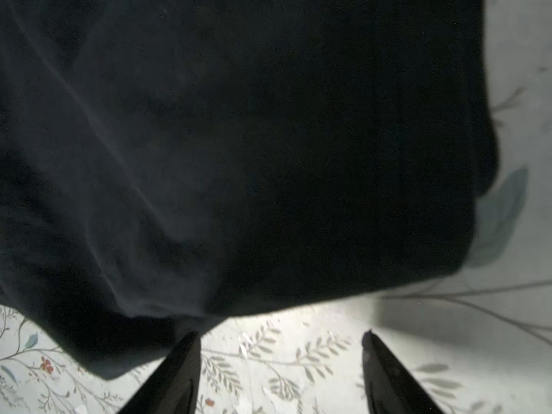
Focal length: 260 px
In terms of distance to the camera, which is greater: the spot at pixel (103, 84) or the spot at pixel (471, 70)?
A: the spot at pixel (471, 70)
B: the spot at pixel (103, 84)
B

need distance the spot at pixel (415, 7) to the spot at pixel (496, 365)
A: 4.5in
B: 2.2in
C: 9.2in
A

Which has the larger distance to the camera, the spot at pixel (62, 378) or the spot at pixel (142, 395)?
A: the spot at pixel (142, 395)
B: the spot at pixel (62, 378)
B

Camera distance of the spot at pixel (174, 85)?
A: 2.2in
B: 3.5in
B

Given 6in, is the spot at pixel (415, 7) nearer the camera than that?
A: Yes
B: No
A

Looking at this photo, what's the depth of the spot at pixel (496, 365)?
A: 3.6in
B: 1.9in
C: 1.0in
A

